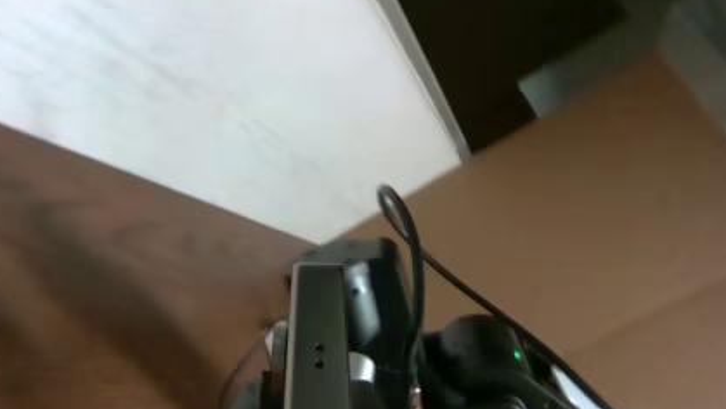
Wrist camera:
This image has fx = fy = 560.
How far back from the lens is pixel x=142, y=305 (centimeters)? Tell me briefly.
The camera is separated from pixel x=142, y=305 by 57.9 centimetres.
Which is nearer to us in this shot, pixel x=704, y=396 or pixel x=437, y=298? Use a full sentence.
Of pixel x=704, y=396 and pixel x=437, y=298, the camera is closer to pixel x=704, y=396.
what depth is pixel x=304, y=288 at
Give it in centimeters. Tell me briefly.
Measured from the camera, pixel x=304, y=288 is 10.6 centimetres away.
Estimate how far from the lens pixel x=44, y=63 is. Give it in centimeters. Tell me briefly.
Judging by eye, pixel x=44, y=63 is 48.7 centimetres from the camera.
From where the camera sits, does pixel x=716, y=59 lie nearer than pixel x=484, y=193? (Y/N)
N
Give me the direct distance from pixel x=704, y=396 to pixel x=716, y=59. Give it in centimeters. Tell me briefly.
The straight-line distance between pixel x=704, y=396 and pixel x=716, y=59 is 225.1 centimetres.
